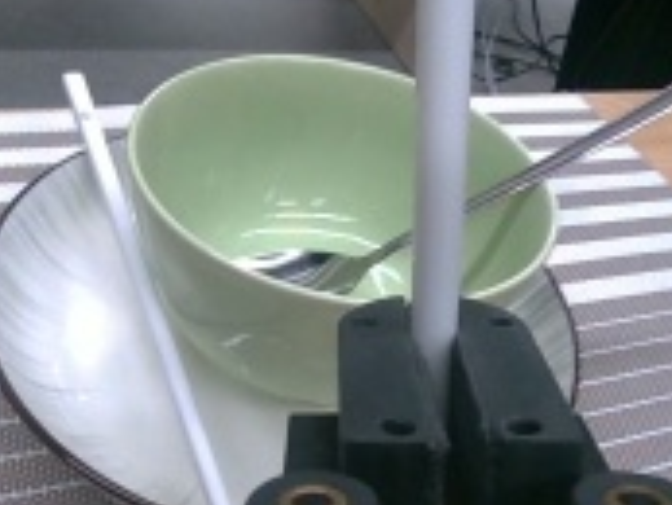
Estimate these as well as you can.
Input: in the picture how much farther away the surface at <200, 29> is than the spoon at <670, 102>
[millimetres]
Output: 1431 millimetres
Input: Check: the white plate at <67, 355> nearer than 560 millimetres to camera?
Output: yes
Input: Tell me the distance from the viewpoint to the surface at <386, 17>. [millimetres]
Output: 1796 millimetres
